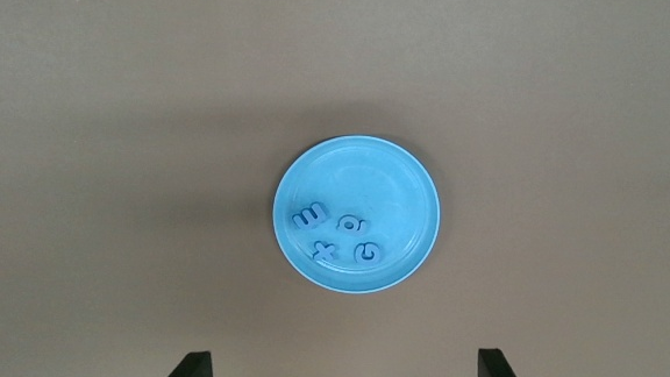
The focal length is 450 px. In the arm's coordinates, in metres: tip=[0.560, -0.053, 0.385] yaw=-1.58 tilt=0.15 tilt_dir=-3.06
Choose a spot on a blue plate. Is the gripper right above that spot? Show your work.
Blue plate: at (362, 175)
Where the gripper would land: (357, 157)
Error right in the picture ≈ 0.005 m
Error up in the picture ≈ -0.021 m
Picture right, in the arm's axes = (cos(yaw), sin(yaw)) = (cos(-1.58), sin(-1.58)) = (-0.009, -1.000)
Picture up, in the arm's axes = (-sin(yaw), cos(yaw)) = (1.000, -0.009)
Move = error right × picture right + error up × picture up = 0.005 × (-0.009, -1.000) + (-0.021) × (1.000, -0.009) = (-0.021, -0.005) m
Target = tip + move = (0.560, -0.053) + (-0.021, -0.005) = (0.539, -0.058) m
Length of the move = √((-0.021)² + (-0.005)²) = 0.022 m
Lined up (within 0.02 m)? 0.022 ≥ 0.02, so no
